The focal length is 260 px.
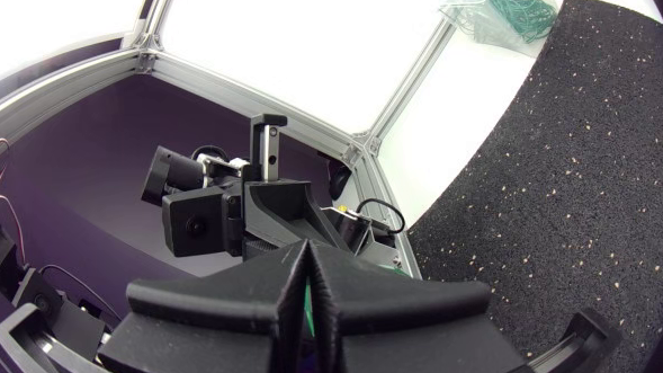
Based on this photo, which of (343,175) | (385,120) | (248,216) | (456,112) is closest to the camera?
(248,216)

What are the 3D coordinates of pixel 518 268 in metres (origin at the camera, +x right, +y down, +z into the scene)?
(0.233, 0.103, 0.243)

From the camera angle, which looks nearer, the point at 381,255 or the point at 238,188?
the point at 238,188

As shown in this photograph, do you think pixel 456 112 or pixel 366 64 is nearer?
pixel 456 112

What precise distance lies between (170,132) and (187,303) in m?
2.156

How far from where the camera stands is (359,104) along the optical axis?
72.3cm

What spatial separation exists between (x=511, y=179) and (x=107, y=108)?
2.425 metres

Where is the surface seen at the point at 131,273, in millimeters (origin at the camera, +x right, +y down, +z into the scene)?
(-999, 456, 947)

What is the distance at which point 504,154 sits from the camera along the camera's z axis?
1.061ft

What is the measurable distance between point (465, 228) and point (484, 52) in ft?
1.264

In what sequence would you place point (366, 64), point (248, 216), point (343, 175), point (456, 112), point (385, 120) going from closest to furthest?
1. point (248, 216)
2. point (456, 112)
3. point (366, 64)
4. point (385, 120)
5. point (343, 175)

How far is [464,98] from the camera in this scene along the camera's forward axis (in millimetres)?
463

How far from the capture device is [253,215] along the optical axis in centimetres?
15.0

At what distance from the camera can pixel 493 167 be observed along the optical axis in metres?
0.338

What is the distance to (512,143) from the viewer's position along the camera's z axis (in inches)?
12.34

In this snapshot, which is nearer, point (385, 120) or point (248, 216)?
point (248, 216)

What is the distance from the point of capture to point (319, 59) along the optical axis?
641 millimetres

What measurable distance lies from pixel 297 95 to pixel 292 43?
15.3 cm

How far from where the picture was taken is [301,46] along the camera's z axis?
2.022 ft

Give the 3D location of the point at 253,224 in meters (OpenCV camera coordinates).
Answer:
(-0.047, 0.024, 0.151)

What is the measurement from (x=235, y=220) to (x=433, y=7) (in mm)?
563

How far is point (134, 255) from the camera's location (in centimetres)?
101.6

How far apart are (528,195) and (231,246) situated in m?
0.348
